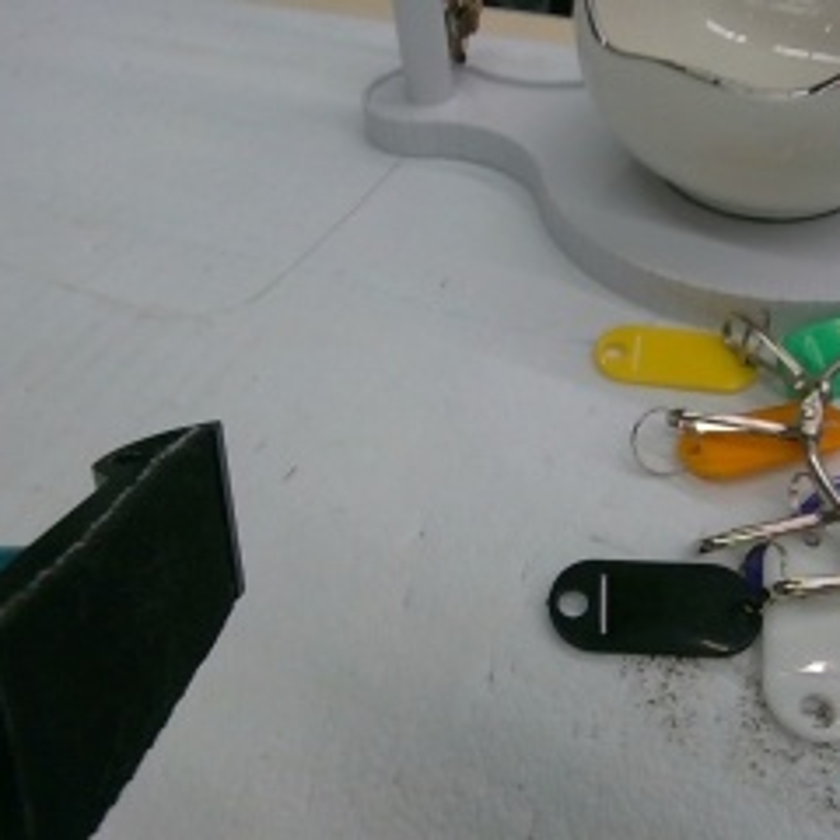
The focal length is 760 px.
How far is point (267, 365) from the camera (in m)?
0.236
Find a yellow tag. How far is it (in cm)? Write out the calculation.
Position in the image: (659, 358)
Endpoints: (596, 349), (745, 366)
Size in pixels = √((745 − 596)² + (366 − 349)²) = 150 px
Real size ≈ 4.4 cm
Distance = focal length × real size / size in pixels = 760 × 4.4 / 150 = 22.3 cm
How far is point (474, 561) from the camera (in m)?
0.186
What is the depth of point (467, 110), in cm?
31.1
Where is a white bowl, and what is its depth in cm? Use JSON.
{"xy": [789, 103], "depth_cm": 19.3}
